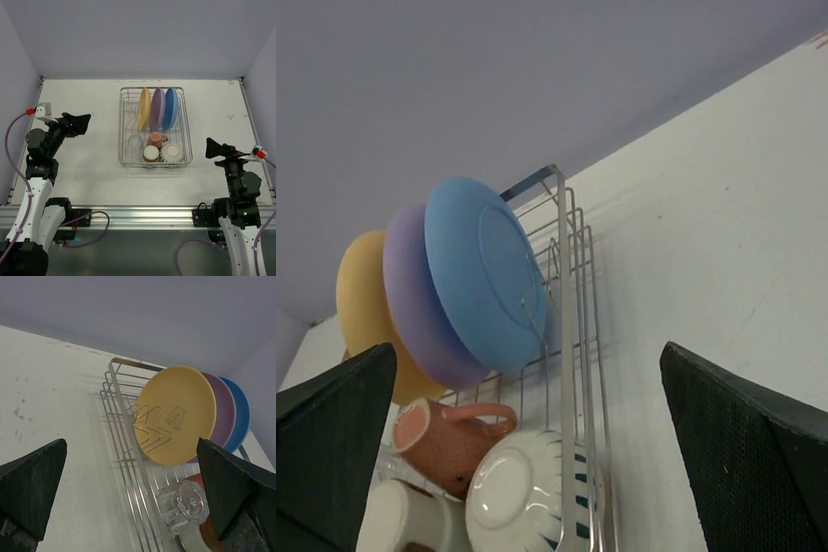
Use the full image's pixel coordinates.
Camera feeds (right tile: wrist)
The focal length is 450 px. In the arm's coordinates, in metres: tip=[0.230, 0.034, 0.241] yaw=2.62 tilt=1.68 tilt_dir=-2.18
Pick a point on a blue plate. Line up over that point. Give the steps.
Blue plate: at (486, 288)
Going straight down, the gripper lands at: (756, 537)
Offset right in the picture: about -0.110 m
Offset up in the picture: about 0.174 m
Picture right, in the arm's axes = (cos(yaw), sin(yaw)) = (cos(2.62), sin(2.62)) = (-0.867, 0.498)
Picture up, in the arm's axes = (-sin(yaw), cos(yaw)) = (-0.498, -0.867)
Move = offset right * picture right + offset up * picture up = -0.110 * (-0.867, 0.498) + 0.174 * (-0.498, -0.867) = (0.009, -0.206) m
Target = tip + move = (0.230, 0.034) + (0.009, -0.206) = (0.239, -0.172) m
Length of the move = sqrt(0.009^2 + (-0.206)^2) = 0.206 m
Lined up to begin with (within 0.02 m)? 0.206 >= 0.02, so no
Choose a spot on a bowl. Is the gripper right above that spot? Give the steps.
Bowl: at (520, 500)
Going straight down, the gripper lands at: (756, 537)
Offset right in the picture: about -0.122 m
Offset up in the picture: about 0.026 m
Picture right, in the arm's axes = (cos(yaw), sin(yaw)) = (cos(2.62), sin(2.62)) = (-0.867, 0.498)
Picture up, in the arm's axes = (-sin(yaw), cos(yaw)) = (-0.498, -0.867)
Move = offset right * picture right + offset up * picture up = -0.122 * (-0.867, 0.498) + 0.026 * (-0.498, -0.867) = (0.093, -0.083) m
Target = tip + move = (0.230, 0.034) + (0.093, -0.083) = (0.323, -0.049) m
Length of the move = sqrt(0.093^2 + (-0.083)^2) = 0.125 m
Lined up (within 0.02 m)? 0.125 >= 0.02, so no
